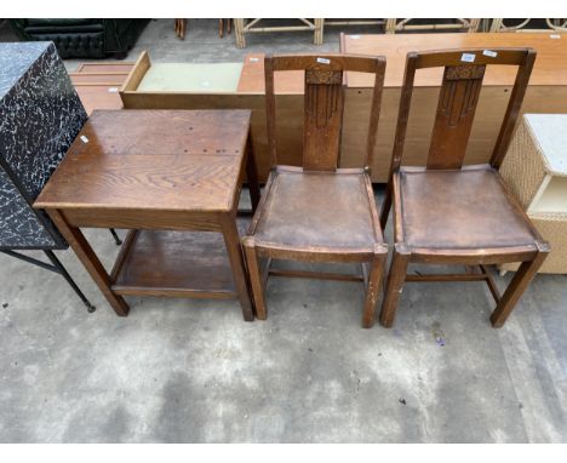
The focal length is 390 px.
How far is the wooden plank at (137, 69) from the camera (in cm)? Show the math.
Edges: (145, 50), (121, 93)
Real size: about 27.6 cm
Apparent size = sqrt((145 - 121)^2 + (93 - 50)^2) = 49 px
Distance = focal length * real size / apparent size = 390 * 27.6 / 49 = 219.7 cm
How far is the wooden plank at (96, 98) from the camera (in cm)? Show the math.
Edges: (80, 99), (121, 99)
Real size: about 23.2 cm
Apparent size = 121 - 80 = 41 px
Distance = focal length * real size / apparent size = 390 * 23.2 / 41 = 220.7 cm
